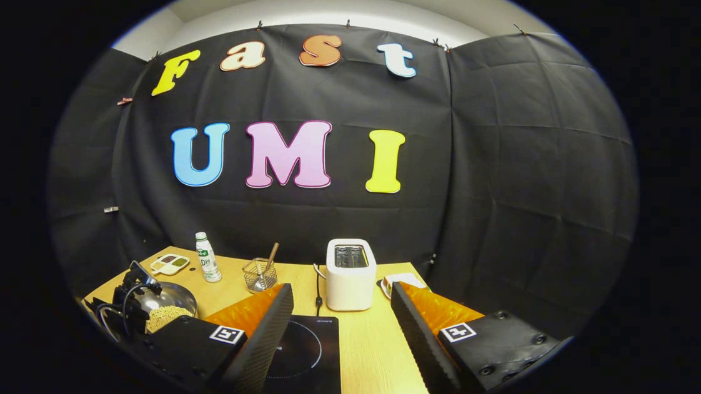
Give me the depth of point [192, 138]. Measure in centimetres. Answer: The picture puts point [192, 138] at a depth of 66.7 cm.
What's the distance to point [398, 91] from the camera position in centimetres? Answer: The camera sees point [398, 91] at a depth of 82.7 cm.
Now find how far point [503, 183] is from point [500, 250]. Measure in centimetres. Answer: The Euclidean distance from point [500, 250] to point [503, 183] measures 31.8 cm.
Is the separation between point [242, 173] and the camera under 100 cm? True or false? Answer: true
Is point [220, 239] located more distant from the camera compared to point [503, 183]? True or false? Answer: true
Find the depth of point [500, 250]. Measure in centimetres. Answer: The picture puts point [500, 250] at a depth of 64.0 cm.
